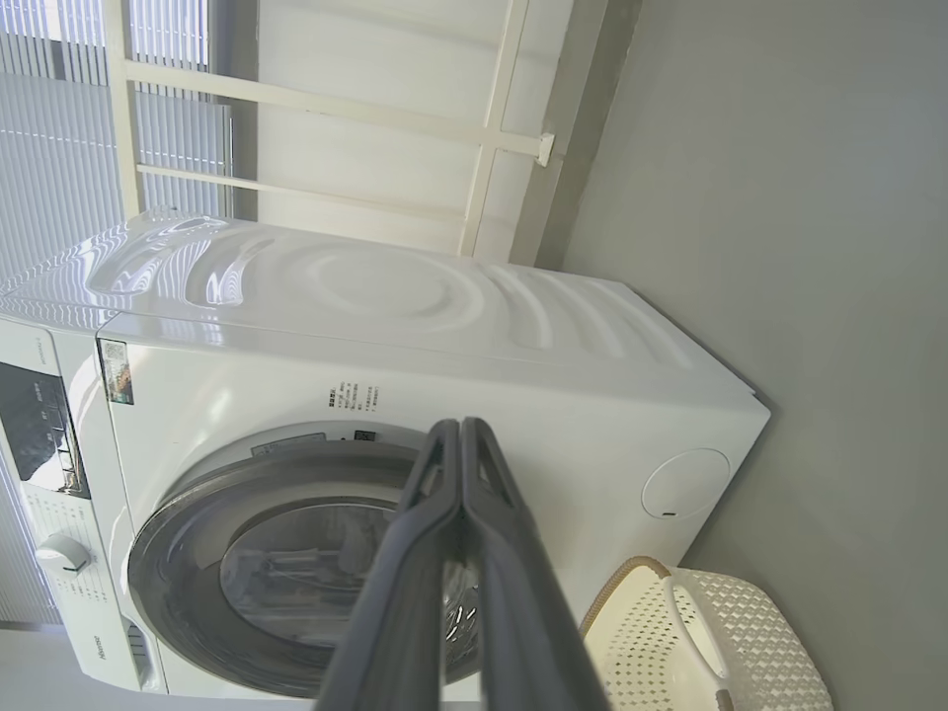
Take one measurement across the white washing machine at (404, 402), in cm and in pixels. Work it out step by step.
Real size ≈ 77.9 cm
Edges: (28, 516), (669, 323)
Apparent size = √((669 − 28)² + (516 − 323)²) = 669 px
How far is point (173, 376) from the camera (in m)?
0.418
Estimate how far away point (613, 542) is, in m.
0.575
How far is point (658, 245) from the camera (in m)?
0.787
